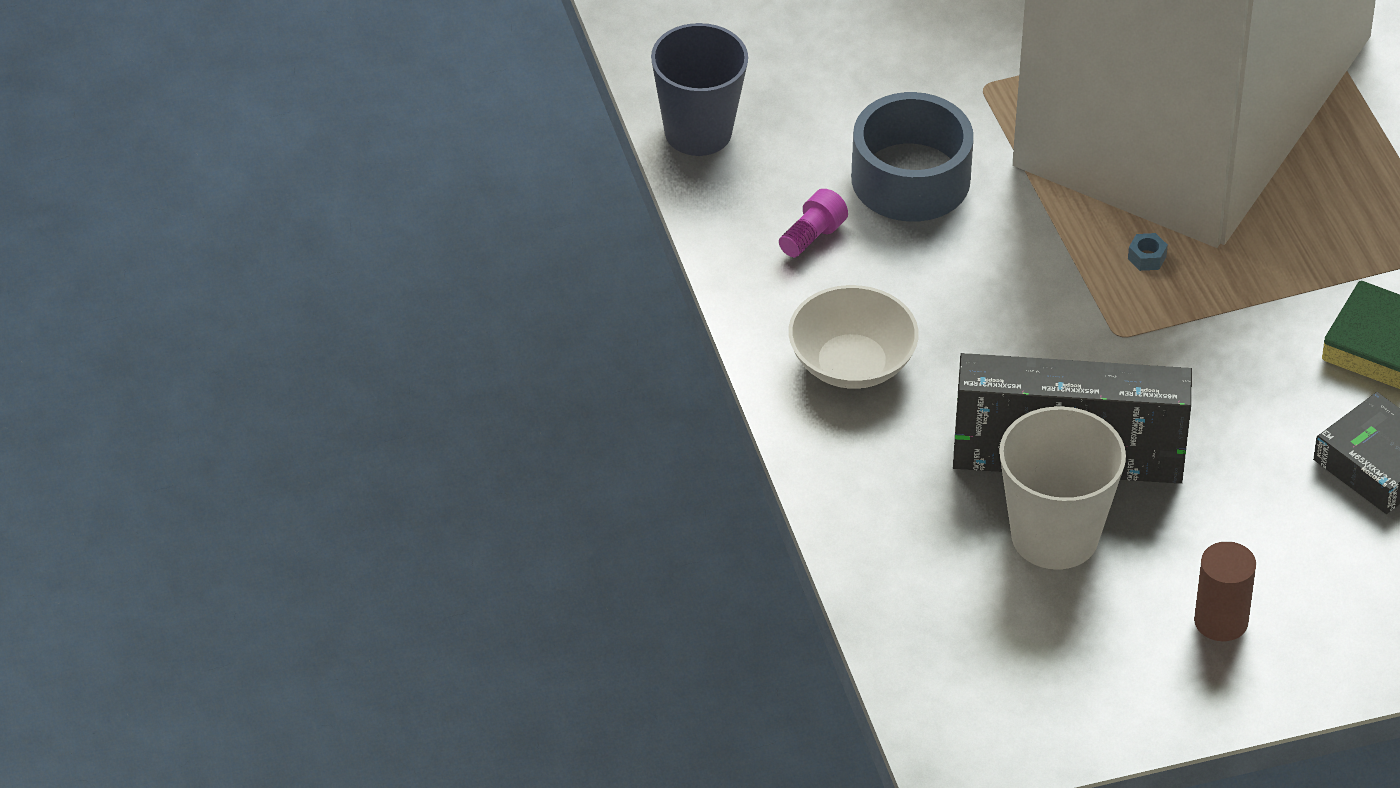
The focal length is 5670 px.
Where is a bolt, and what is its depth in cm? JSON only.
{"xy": [814, 221], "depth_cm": 427.2}
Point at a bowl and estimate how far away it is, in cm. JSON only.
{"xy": [853, 335], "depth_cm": 422.1}
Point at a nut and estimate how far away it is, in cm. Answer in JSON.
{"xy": [1147, 245], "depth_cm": 428.5}
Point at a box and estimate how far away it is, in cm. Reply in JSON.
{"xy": [1365, 451], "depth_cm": 411.9}
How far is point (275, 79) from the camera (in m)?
5.45
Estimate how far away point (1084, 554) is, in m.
4.07
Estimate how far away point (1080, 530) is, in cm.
403.6
